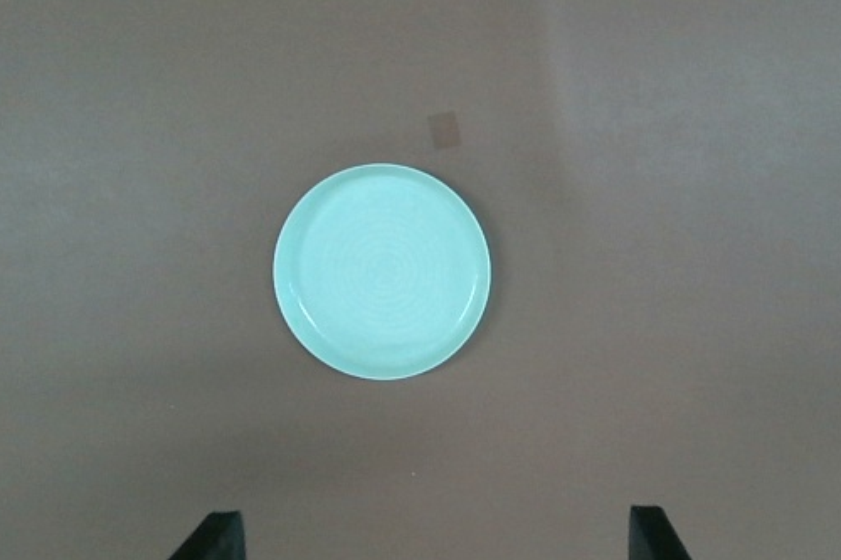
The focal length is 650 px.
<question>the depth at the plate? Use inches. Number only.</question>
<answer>22.4</answer>
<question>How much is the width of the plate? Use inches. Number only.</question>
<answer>7.3</answer>
